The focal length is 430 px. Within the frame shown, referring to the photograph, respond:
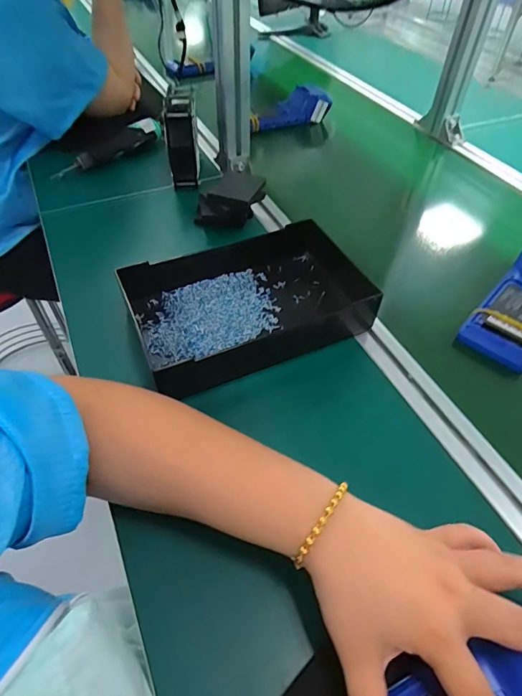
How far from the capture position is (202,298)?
1.700 ft

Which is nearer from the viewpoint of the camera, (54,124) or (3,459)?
(3,459)

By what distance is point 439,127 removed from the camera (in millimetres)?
838

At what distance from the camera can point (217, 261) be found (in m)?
0.533

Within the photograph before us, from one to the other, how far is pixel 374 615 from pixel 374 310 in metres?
0.301

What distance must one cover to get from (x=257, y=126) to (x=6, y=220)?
1.666 ft

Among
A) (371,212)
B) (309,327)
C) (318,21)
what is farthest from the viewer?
(318,21)

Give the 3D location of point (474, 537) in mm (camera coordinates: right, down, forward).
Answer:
(149, 133, 302)

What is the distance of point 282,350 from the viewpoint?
1.499 feet

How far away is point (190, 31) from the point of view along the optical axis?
2.177 m

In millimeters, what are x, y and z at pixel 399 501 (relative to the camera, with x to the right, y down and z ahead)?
(136, 150, 422)

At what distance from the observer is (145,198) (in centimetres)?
69.8

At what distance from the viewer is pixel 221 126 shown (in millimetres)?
668

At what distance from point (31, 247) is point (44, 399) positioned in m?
0.646

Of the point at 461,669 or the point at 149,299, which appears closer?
the point at 461,669

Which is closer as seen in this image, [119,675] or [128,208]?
[119,675]

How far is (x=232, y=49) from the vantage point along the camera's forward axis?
0.602 metres

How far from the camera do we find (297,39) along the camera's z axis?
4.339 feet

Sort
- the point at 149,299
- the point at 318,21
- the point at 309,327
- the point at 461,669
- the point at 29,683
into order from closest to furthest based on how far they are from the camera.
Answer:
the point at 29,683, the point at 461,669, the point at 309,327, the point at 149,299, the point at 318,21

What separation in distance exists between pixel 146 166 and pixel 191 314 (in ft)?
1.344

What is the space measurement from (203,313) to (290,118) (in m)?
0.605

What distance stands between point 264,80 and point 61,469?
52.07 inches

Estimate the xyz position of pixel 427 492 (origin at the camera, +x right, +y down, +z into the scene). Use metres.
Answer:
(0.162, 0.141, 0.420)
